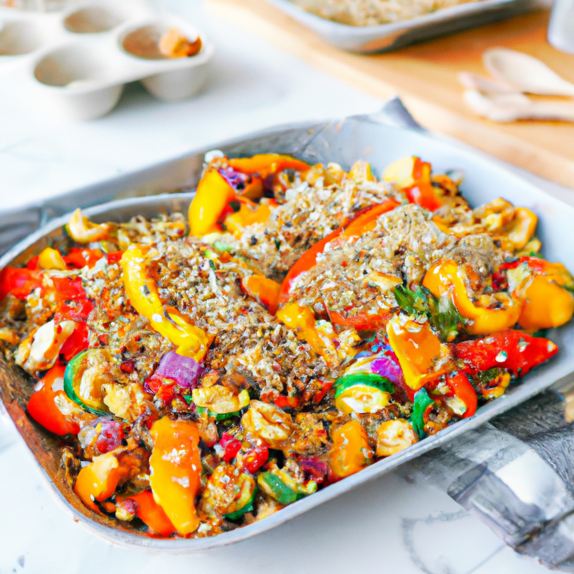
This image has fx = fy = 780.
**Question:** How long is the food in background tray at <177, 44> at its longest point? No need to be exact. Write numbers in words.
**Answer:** Four centimetres

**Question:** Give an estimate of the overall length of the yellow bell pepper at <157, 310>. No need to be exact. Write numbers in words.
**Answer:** Seven centimetres

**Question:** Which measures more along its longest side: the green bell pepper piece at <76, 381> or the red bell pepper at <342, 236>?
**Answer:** The red bell pepper

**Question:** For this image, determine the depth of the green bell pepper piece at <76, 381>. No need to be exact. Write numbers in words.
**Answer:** Forty-three centimetres

